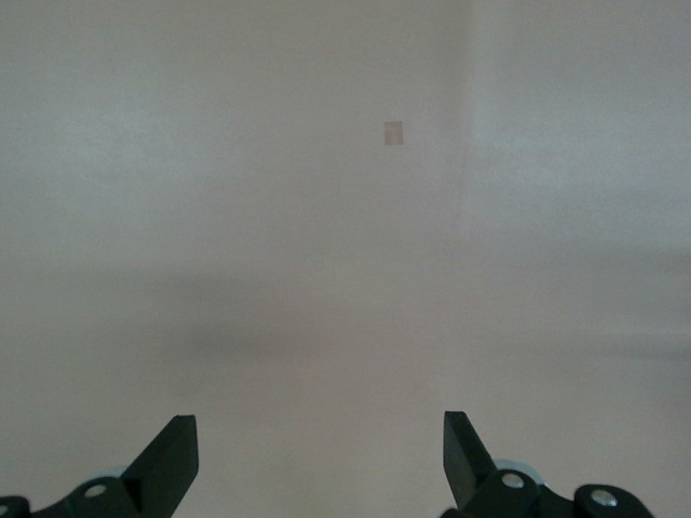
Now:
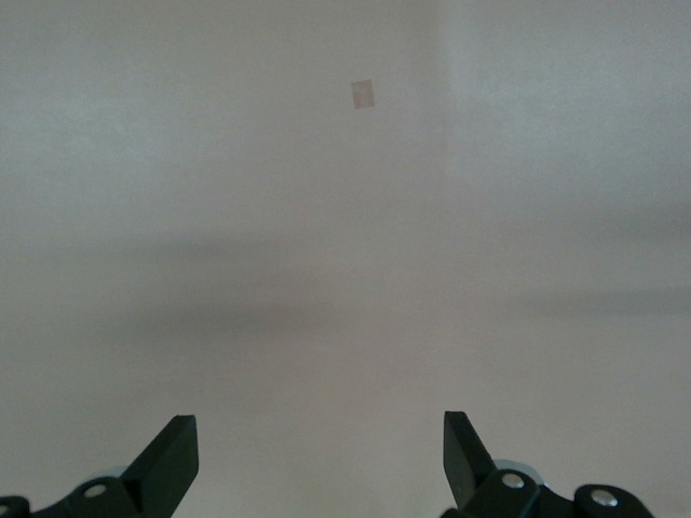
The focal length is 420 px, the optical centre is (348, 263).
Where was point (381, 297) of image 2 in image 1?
[393, 320]
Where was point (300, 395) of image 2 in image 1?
[305, 411]
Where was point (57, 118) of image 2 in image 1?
[112, 128]
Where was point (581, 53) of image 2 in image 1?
[589, 116]
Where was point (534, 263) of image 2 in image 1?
[538, 301]
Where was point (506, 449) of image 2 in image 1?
hidden
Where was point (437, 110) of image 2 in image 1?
[459, 153]
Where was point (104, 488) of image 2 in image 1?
on the gripper
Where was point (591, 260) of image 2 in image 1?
[590, 302]
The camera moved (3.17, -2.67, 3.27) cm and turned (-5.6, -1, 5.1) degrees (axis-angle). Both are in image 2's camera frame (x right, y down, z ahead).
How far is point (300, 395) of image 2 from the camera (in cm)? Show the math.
Same point in image 1: (305, 411)
Lens distortion: small
Corrected for the turn = (305, 411) rotated by (5.6, 1, -5.1) degrees = (325, 369)
Disparity in y = 369 − 395 = -26 px
Pixels from centre = 369 − 263 = 106 px
Depth = (focal length × move down − pixels from centre × move ahead) / disparity = (420 × (-2.67) − 106 × 3.27) / (-26) = (-1121.4 − 346.62) / (-26) = -1468.02 / (-26) = 56.5 cm
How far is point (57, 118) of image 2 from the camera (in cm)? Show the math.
Same point in image 1: (112, 128)
Lens distortion: small
Corrected for the turn = (112, 128) rotated by (5.6, 1, -5.1) degrees = (100, 105)
Disparity in x = 100 − 57 = 43 px
Pixels from centre = 100 − 348 = -248 px
Depth = (focal length × move right − pixels from centre × move ahead) / disparity = (420 × 3.17 − (-248) × 3.27) / 43 = (1331.4 − (-810.96)) / 43 = 2142.36 / 43 = 49.8 cm
